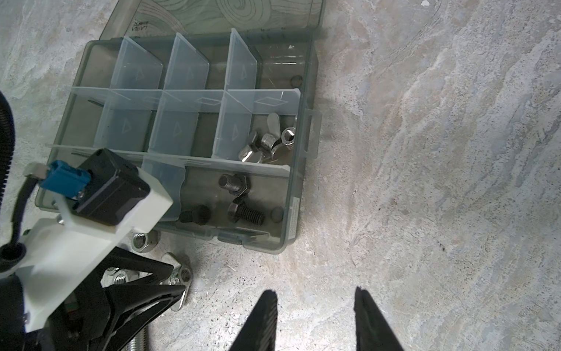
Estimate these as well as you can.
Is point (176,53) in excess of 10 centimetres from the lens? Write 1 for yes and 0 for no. 1
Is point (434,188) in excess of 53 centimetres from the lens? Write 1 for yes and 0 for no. 0
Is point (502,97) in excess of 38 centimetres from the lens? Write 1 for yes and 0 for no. 0
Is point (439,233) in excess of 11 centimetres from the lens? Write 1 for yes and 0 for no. 1
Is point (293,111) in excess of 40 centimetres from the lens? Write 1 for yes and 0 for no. 0
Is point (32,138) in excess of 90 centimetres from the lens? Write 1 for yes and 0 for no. 0
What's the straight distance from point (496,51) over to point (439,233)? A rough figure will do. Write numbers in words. Eighteen centimetres
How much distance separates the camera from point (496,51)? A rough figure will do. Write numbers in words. Twenty-one centimetres
